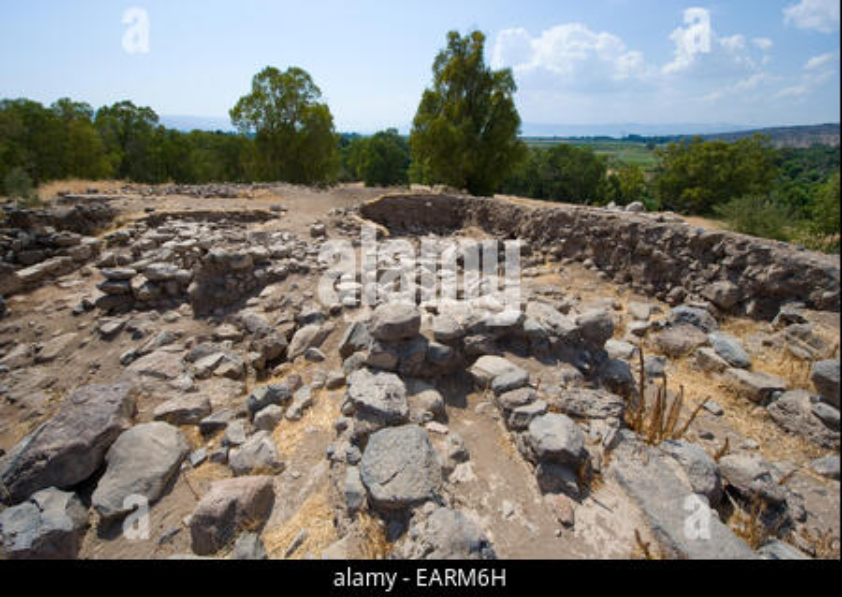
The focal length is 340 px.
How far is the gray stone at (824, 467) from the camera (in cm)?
334.0
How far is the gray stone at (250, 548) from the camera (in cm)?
233.6
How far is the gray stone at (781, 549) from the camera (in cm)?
233.2
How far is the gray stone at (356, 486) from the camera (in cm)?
260.4
